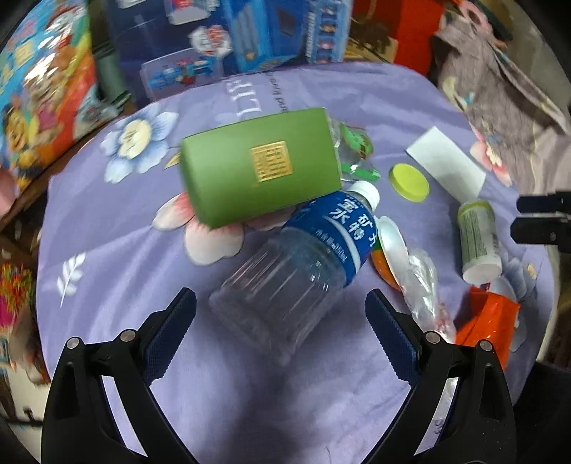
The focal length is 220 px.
What distance separates the spot at pixel <135, 308> from the spot at pixel <227, 85>? [cm] Round it. Leave out the unit.

32

Compute the depth of the spot at pixel <227, 85> in camera coordinates. [cm] Round it. Leave out the unit.

27

Which is the more faraway one, the spot at pixel <213, 195> or the spot at pixel <105, 313>?

spot at pixel <105, 313>

What's the range from the camera to the spot at pixel <226, 111>? [cm] Round it. Leave out the unit.

28

Estimate the distance between the camera and the spot at pixel <373, 150>. [cm] Round it. Leave out the unit.

27

distance from camera to the spot at pixel <135, 308>? [cm] Round it. Leave out the unit.

16

